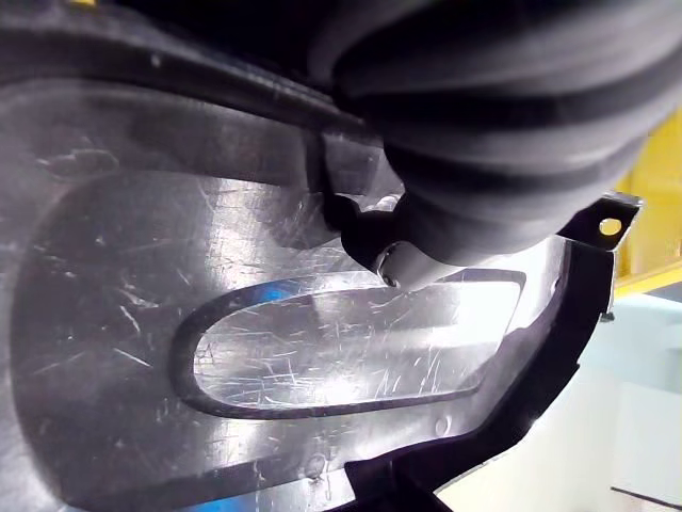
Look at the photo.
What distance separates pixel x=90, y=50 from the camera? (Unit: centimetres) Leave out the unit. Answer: 6.8
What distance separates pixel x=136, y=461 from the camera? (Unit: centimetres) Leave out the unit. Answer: 17.8
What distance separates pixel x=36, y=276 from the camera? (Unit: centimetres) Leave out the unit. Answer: 7.7
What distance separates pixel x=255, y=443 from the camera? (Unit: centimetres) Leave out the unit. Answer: 12.9
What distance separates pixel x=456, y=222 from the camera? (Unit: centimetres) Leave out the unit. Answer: 6.3
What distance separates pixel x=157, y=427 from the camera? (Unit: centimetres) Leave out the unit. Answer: 16.4
